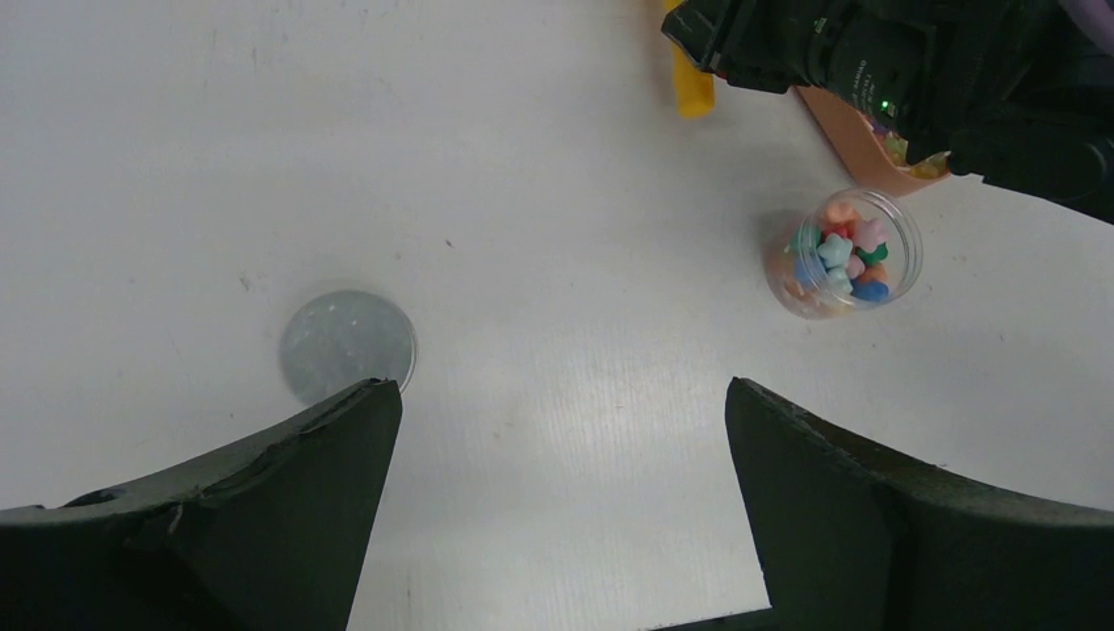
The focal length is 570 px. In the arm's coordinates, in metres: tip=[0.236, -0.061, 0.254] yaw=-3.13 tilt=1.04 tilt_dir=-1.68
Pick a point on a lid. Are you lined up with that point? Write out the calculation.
Lid: pixel (348, 345)
Going straight down, the gripper lands at: (492, 400)
Error right in the picture ≈ -0.094 m
Error up in the picture ≈ 0.034 m
Picture right, in the arm's axes = (cos(yaw), sin(yaw)) = (cos(-3.13), sin(-3.13)) = (-1.000, -0.012)
Picture up, in the arm's axes = (-sin(yaw), cos(yaw)) = (0.012, -1.000)
Move = error right × picture right + error up × picture up = -0.094 × (-1.000, -0.012) + 0.034 × (0.012, -1.000) = (0.094, -0.033) m
Goal = tip + move = (0.236, -0.061) + (0.094, -0.033) = (0.330, -0.094) m
Length of the move = √(0.094² + (-0.033)²) = 0.100 m
Lined up (within 0.02 m)? 0.100 ≥ 0.02, so no
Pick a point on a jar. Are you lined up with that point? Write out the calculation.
Jar: pixel (912, 230)
Going straight down, the gripper lands at: (492, 400)
Error right in the picture ≈ 0.273 m
Error up in the picture ≈ 0.114 m
Picture right, in the arm's axes = (cos(yaw), sin(yaw)) = (cos(-3.13), sin(-3.13)) = (-1.000, -0.012)
Picture up, in the arm's axes = (-sin(yaw), cos(yaw)) = (0.012, -1.000)
Move = error right × picture right + error up × picture up = 0.273 × (-1.000, -0.012) + 0.114 × (0.012, -1.000) = (-0.272, -0.117) m
Goal = tip + move = (0.236, -0.061) + (-0.272, -0.117) = (-0.036, -0.178) m
Length of the move = √((-0.272)² + (-0.117)²) = 0.296 m
Lined up (within 0.02 m)? 0.296 ≥ 0.02, so no
